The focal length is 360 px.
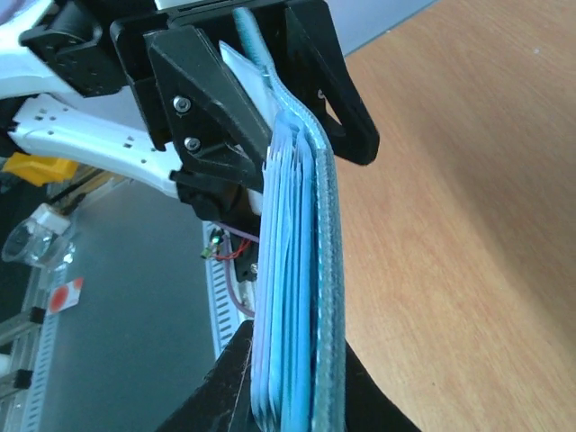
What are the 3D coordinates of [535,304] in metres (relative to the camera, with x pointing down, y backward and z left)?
(0.083, -0.320, -0.229)

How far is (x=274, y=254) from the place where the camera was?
70mm

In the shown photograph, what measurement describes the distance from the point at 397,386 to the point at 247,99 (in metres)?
0.32

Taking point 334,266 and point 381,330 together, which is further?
point 381,330

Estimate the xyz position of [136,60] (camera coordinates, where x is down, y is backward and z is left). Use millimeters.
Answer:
(-68, -155, 66)

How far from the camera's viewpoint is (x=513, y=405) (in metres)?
0.29

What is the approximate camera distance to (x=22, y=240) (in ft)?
2.20

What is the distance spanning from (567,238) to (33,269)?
36.78 inches

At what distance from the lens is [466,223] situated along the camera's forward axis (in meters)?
0.38

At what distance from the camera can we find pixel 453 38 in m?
0.52

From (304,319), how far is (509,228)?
374 mm

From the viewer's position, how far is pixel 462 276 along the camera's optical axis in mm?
361

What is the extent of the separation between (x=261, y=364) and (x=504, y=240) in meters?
0.37

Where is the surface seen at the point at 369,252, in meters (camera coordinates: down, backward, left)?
(0.046, -0.422, -0.100)

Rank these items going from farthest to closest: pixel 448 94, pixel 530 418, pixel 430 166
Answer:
pixel 448 94
pixel 430 166
pixel 530 418

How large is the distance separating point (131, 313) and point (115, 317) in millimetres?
38

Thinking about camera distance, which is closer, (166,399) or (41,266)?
(166,399)

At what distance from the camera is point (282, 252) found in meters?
0.07

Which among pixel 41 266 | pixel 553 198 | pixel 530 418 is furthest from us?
pixel 41 266

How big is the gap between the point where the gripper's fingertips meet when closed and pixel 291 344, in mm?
35

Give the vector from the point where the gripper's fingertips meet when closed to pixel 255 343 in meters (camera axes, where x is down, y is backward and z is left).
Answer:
(-0.010, 0.030, 0.006)

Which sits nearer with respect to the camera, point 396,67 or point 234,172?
point 234,172

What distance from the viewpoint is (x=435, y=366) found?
1.097 feet

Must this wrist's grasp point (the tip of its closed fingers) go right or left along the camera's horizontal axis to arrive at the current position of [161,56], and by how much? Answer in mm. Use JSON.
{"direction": "left", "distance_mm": 47}

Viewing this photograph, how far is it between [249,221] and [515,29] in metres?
0.45

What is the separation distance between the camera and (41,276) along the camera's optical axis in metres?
0.74

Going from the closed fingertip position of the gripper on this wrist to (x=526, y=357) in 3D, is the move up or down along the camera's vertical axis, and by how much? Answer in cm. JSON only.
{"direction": "down", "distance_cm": 9.2}
